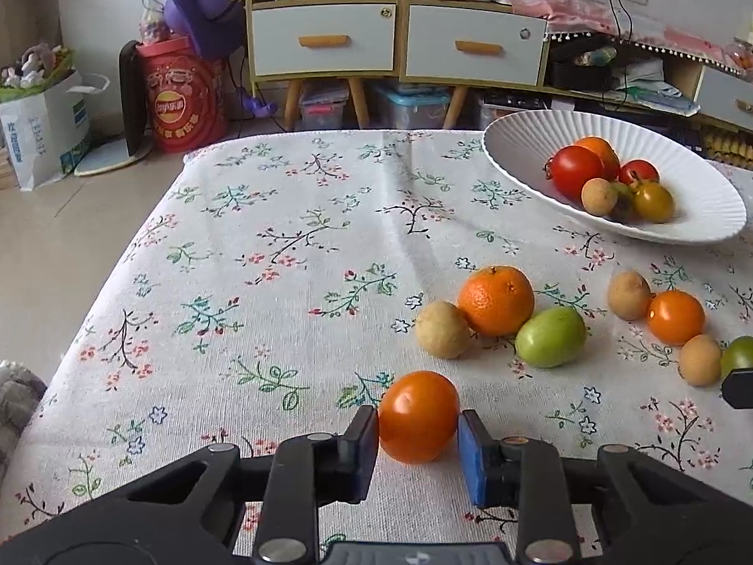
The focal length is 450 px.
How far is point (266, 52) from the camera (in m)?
0.963
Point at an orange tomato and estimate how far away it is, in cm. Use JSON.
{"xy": [419, 416], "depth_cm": 14.8}
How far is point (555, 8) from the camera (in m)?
0.956
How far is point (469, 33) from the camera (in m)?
0.989
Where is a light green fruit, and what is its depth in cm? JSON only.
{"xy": [551, 337], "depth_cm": 20.2}
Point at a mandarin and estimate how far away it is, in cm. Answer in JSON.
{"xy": [496, 300], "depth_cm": 20.8}
